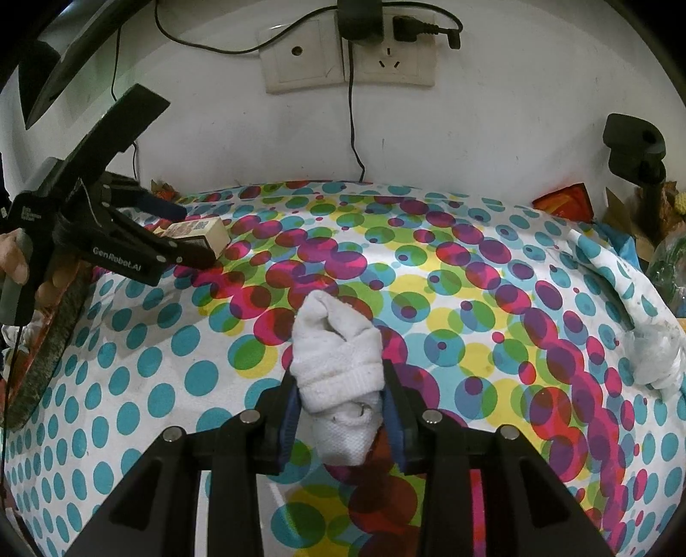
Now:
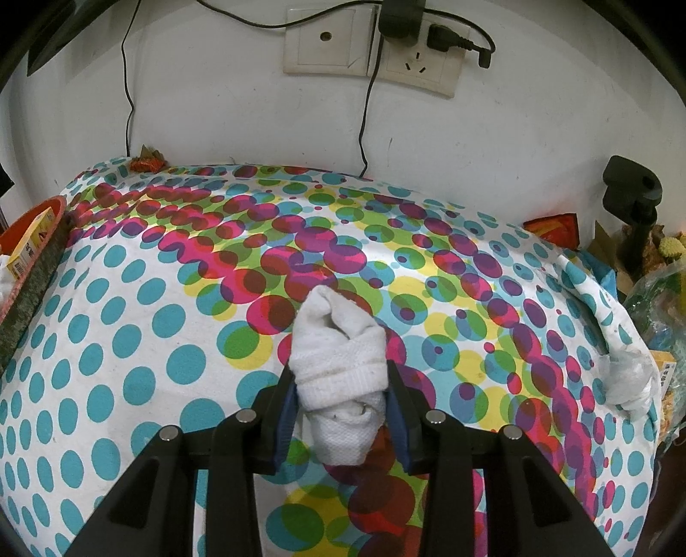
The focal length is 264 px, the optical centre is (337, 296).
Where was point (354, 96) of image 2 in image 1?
[340, 104]
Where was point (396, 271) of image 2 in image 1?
[397, 271]
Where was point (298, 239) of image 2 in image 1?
[300, 251]
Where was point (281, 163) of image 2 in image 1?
[283, 180]
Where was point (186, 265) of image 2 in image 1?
[199, 288]
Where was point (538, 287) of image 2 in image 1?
[552, 267]
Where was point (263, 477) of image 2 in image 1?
[268, 477]
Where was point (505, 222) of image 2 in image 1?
[512, 204]
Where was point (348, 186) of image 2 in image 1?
[349, 192]
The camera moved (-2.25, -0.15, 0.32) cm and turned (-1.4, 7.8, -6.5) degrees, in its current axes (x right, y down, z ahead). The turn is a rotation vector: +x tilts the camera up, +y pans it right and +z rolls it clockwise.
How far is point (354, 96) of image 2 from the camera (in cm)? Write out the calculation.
In image 1: (340, 104)
Lens distortion: too large to triangulate
Depth ≈ 20.4 cm
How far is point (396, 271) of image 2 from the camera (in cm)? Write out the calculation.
In image 1: (397, 271)
Lens distortion: small
Without the rotation = (397, 271) rotated by (1.4, -7.8, 6.5) degrees = (363, 270)
Disparity in x = 363 - 396 = -33 px
Pixels from centre = 363 - 337 = 26 px
Depth = (focal length · move right - pixels from centre · move ahead) / disparity = (264 · (-2.25) - 26 · 0.32) / (-33) = (-594 - 8.32) / (-33) = -602.32 / (-33) = 18.3 cm
